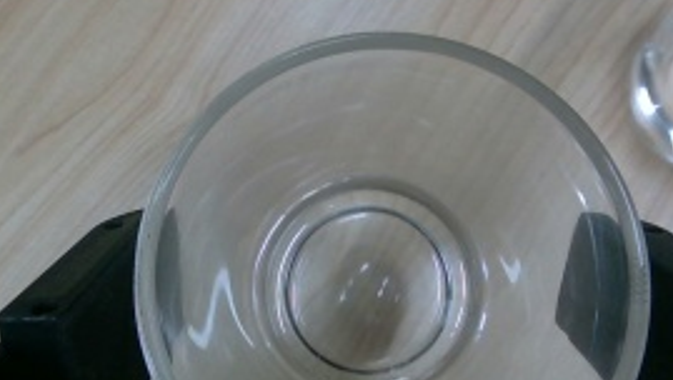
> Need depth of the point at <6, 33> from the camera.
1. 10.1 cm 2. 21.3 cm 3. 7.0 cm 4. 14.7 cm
2
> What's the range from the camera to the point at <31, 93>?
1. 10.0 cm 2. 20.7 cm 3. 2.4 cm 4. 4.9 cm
2
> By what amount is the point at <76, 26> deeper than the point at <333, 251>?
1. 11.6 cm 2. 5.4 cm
2
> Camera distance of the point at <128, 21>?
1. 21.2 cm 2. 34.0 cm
1
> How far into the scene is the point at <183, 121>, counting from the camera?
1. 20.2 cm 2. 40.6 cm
1
